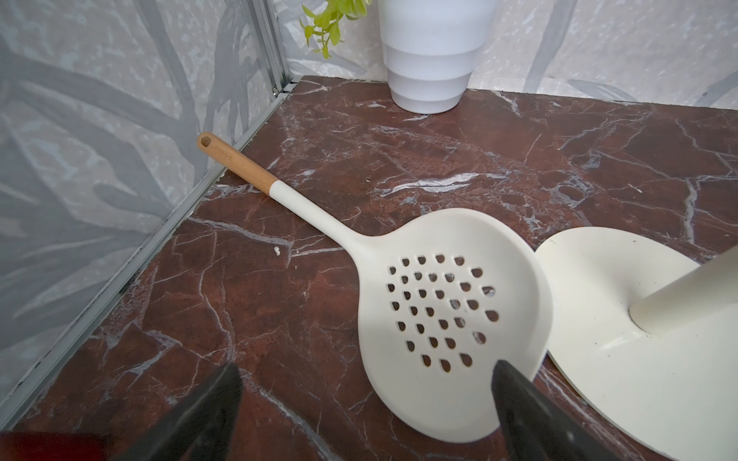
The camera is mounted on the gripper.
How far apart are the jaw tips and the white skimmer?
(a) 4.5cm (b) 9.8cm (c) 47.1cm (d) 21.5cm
b
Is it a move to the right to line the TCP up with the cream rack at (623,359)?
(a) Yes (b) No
a
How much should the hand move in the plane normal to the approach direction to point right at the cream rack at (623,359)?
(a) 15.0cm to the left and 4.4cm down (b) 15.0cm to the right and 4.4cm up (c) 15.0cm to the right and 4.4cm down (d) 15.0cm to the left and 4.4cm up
c
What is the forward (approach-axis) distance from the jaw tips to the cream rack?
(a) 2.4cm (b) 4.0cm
b
